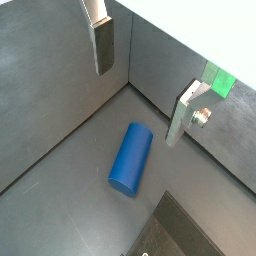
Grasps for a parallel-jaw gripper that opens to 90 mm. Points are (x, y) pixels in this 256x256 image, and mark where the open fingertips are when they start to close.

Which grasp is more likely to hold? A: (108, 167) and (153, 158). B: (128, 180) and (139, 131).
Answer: A

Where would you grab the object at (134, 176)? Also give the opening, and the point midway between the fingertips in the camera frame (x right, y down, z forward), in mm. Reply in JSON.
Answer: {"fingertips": [[114, 151], [150, 169]], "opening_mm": 74, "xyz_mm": [14, 45, 305]}

